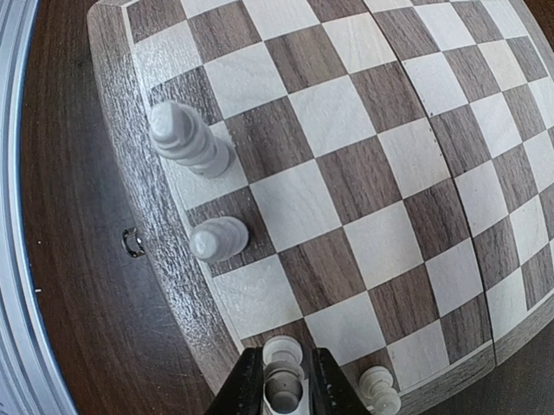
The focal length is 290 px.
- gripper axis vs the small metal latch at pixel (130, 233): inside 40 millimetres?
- no
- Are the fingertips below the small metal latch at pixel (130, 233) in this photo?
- Yes.
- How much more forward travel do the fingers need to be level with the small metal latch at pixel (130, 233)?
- Looks like 6.0 centimetres.
